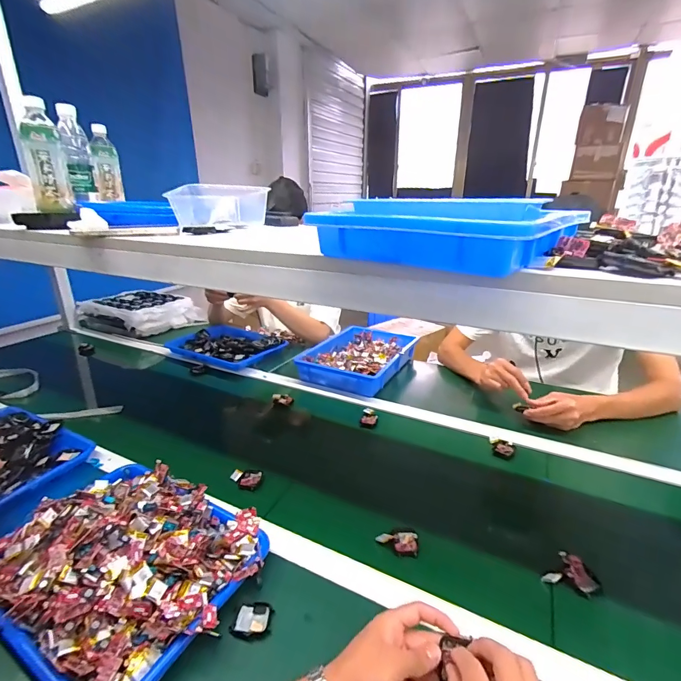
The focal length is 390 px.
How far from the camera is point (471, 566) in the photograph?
529mm

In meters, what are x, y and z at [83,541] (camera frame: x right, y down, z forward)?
(-0.312, 0.244, 0.469)

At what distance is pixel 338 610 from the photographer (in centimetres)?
49.5

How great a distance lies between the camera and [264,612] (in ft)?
1.53

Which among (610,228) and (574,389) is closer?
(610,228)

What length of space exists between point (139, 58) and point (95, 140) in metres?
0.68

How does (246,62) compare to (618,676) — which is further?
(246,62)

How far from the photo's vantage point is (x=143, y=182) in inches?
57.74

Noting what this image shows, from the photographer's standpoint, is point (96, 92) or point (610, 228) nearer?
point (610, 228)

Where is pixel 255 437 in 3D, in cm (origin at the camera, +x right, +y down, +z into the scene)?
(-33.3, 38.3, 151.8)

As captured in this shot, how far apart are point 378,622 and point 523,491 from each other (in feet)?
1.43

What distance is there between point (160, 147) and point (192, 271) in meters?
1.28

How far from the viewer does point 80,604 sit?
418mm

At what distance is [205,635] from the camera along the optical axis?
42.5 cm

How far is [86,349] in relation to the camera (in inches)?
48.49

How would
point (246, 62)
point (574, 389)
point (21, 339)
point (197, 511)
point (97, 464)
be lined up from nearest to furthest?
1. point (197, 511)
2. point (97, 464)
3. point (574, 389)
4. point (21, 339)
5. point (246, 62)

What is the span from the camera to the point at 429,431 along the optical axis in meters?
0.83

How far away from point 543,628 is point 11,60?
66.21 inches

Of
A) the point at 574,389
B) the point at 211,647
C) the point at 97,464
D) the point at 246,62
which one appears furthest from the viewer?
the point at 246,62

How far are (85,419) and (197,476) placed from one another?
0.28 m

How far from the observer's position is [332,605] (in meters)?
0.50

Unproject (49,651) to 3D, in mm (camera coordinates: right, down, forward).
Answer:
(-295, 315, 392)

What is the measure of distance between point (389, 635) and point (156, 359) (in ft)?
3.95
